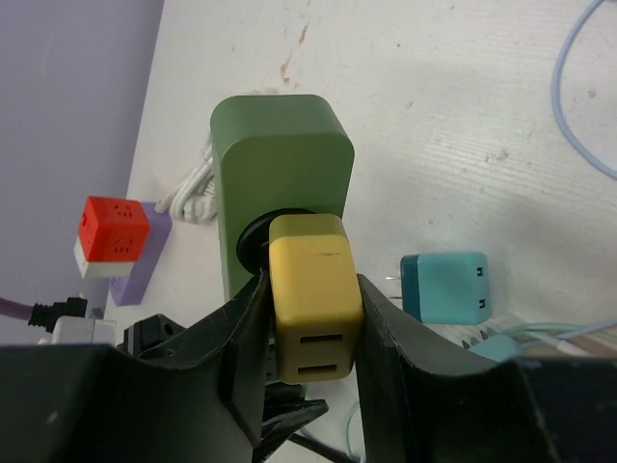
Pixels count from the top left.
If the yellow plug stays put and the two-tone teal charger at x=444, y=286 is nudged so they touch, which way is the two-tone teal charger nudged, left or right, as the camera sees it?
left
Would sliding the two-tone teal charger a little rightward in the image bring it nearer to the yellow plug?
no
For which would a laser rangefinder at the camera measure a shorter light flight time: the two-tone teal charger or the yellow plug?
the yellow plug
If a function returns true when its first argument is nearer the camera, does `check(the two-tone teal charger, the yellow plug)` return true?
no
